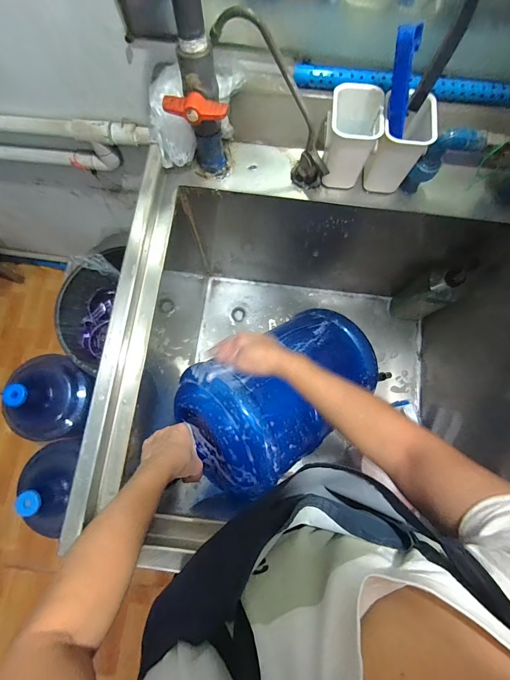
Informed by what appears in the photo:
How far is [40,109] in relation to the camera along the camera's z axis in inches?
25.55

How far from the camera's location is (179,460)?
0.449 metres

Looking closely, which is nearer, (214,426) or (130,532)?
(130,532)

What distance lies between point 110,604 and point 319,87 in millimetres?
709

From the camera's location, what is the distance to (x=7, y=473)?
129.8 cm

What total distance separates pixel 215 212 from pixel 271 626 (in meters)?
0.930

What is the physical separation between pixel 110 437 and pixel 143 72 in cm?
61.4

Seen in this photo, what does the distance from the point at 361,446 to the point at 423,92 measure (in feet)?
1.604

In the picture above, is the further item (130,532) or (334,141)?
(334,141)

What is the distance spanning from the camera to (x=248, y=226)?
0.940 m

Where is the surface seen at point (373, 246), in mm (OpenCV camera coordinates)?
(331, -261, 882)

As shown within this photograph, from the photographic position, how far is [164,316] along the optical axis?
950 mm

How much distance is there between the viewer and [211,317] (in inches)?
35.19

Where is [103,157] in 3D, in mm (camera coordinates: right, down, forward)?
(-339, -409, 709)

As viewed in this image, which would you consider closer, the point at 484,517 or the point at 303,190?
the point at 484,517

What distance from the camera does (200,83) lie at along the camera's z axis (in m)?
0.416

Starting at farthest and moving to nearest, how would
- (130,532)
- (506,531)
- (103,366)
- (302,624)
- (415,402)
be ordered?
(415,402) → (103,366) → (130,532) → (506,531) → (302,624)

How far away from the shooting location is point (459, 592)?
0.193 metres

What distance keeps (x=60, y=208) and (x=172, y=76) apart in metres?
0.776

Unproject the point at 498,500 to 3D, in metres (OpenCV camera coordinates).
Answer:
(0.204, 0.134, 0.265)

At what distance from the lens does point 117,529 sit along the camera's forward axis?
346 mm

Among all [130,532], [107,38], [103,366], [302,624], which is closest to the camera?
[302,624]

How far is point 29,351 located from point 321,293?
132.5 centimetres
